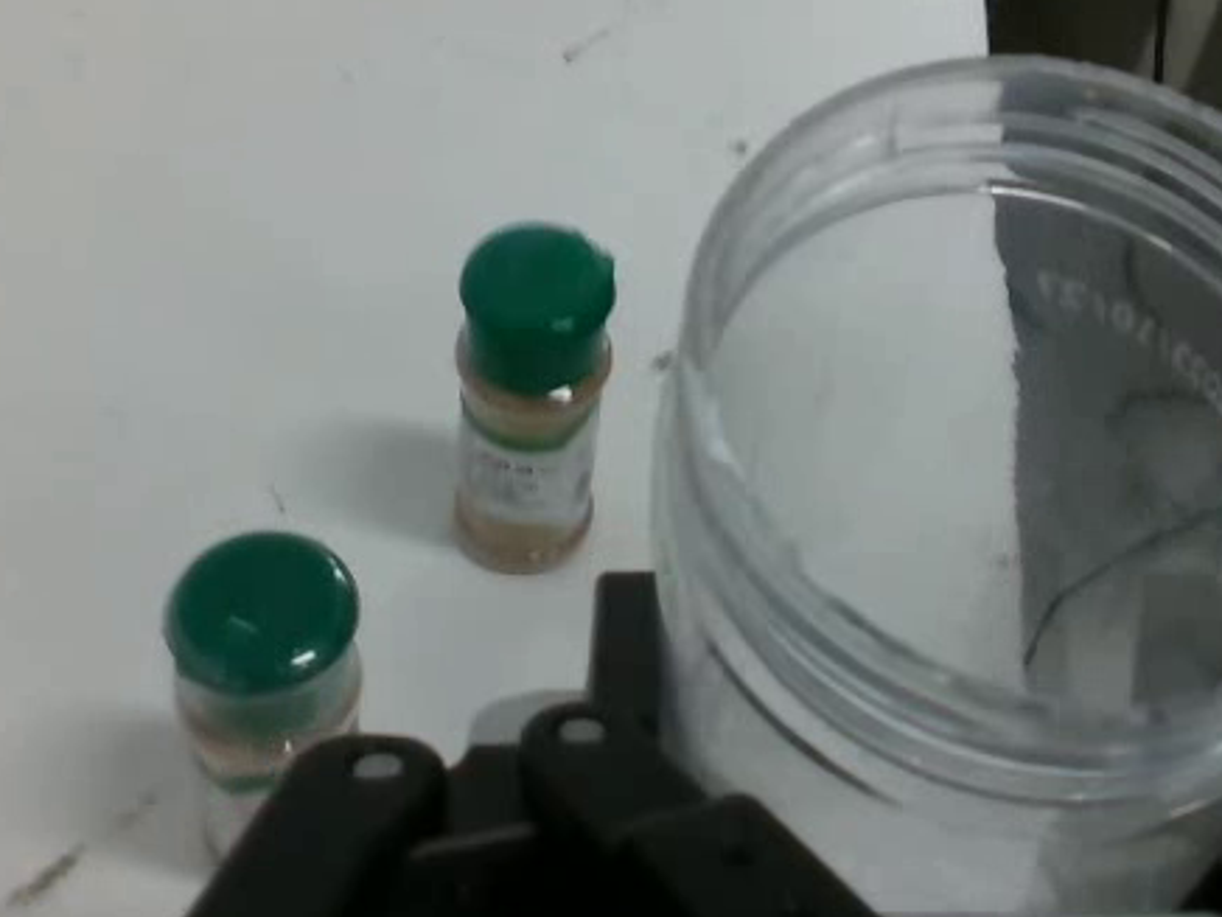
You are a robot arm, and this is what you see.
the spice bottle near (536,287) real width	3 cm
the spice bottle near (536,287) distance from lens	38 cm
